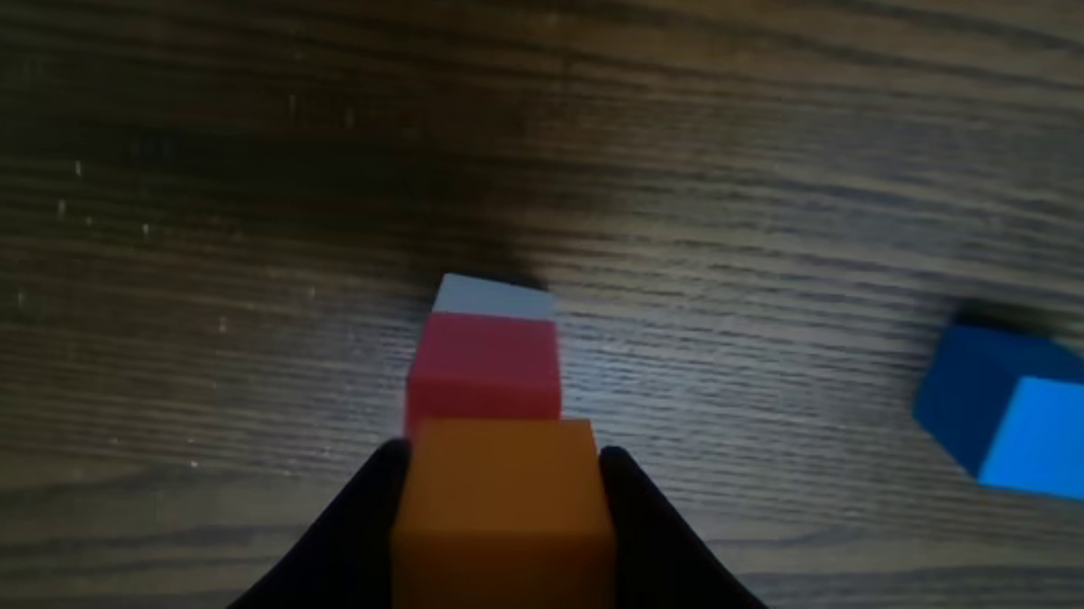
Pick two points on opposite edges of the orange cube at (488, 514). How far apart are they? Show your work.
True span ~ 2.5 cm
Edge pixels: (398, 514), (607, 514)
Span in pixels = 607 - 398 = 209 px
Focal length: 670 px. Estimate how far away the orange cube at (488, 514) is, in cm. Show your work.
Depth = focal length * true span / span in pixels = 670 * 2.5 / 209 = 8.0 cm
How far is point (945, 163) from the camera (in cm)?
14.6
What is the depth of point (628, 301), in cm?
15.8
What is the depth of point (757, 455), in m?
0.169
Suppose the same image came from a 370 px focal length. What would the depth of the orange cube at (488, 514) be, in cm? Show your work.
Depth = focal length * true span / span in pixels = 370 * 2.5 / 209 = 4.4 cm
